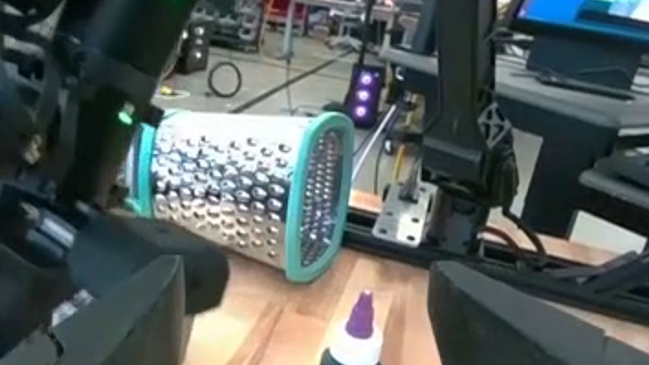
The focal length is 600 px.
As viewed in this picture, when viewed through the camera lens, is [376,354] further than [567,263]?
No

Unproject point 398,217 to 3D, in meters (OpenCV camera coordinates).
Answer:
(0.081, 0.039, 0.686)

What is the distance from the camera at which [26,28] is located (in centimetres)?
22.8

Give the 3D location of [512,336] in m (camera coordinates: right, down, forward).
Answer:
(0.024, 0.020, 0.082)

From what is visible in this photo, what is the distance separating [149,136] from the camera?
22.96 inches

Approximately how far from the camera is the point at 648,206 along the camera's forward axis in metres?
0.783

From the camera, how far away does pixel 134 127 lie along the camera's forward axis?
0.256 meters

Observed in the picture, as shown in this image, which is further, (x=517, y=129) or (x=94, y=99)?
(x=517, y=129)

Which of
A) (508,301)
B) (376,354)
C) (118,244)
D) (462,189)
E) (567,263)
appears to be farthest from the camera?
(567,263)

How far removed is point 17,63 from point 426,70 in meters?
0.876

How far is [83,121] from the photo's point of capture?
0.773ft

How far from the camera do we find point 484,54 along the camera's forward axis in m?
0.531

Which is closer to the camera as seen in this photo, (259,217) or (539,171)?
(259,217)

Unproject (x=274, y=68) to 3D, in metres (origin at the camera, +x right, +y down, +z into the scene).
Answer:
(-0.434, -0.950, 4.955)

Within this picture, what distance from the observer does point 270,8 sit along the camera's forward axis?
511.4 centimetres

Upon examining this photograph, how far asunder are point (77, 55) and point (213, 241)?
0.359 metres

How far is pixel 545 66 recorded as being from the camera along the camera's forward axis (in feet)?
3.523

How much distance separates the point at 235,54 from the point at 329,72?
36.98 inches

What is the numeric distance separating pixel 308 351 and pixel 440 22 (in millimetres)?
291

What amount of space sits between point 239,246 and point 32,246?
0.326 metres

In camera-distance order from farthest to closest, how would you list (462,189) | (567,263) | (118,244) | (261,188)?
(567,263) > (462,189) > (261,188) > (118,244)

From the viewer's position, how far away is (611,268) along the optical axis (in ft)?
1.994

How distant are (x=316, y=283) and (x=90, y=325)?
0.498 m
